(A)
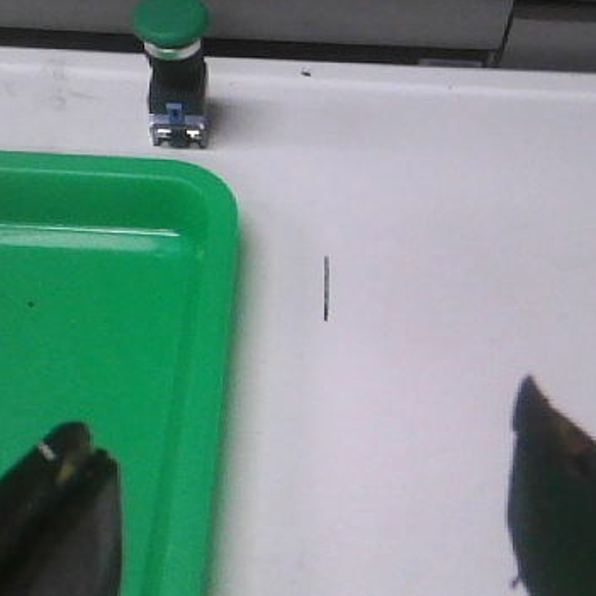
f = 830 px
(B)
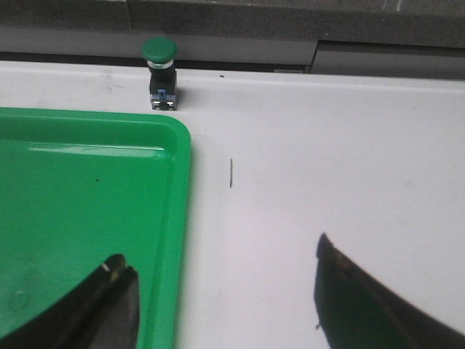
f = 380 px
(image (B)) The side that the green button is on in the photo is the left.
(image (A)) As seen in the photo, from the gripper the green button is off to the left.
